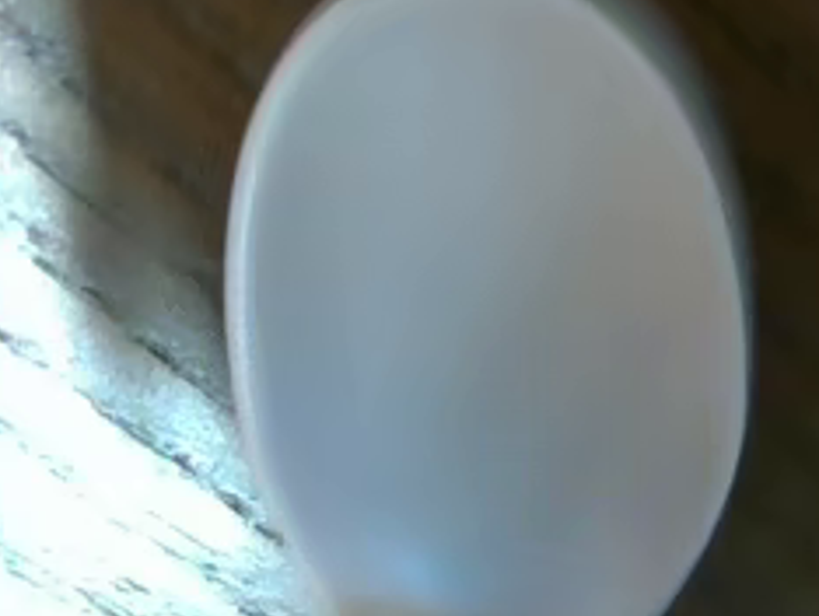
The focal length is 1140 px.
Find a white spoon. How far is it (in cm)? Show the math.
Location: (491, 323)
Edges: (243, 420), (743, 420)
Size in the image = 743 - 243 = 500 px
Real size ≈ 3.5 cm
Distance from the camera = focal length × real size / size in the image = 1140 × 3.5 / 500 = 8.0 cm
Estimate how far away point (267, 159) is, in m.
0.07
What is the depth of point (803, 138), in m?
0.07
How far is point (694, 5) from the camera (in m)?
0.07
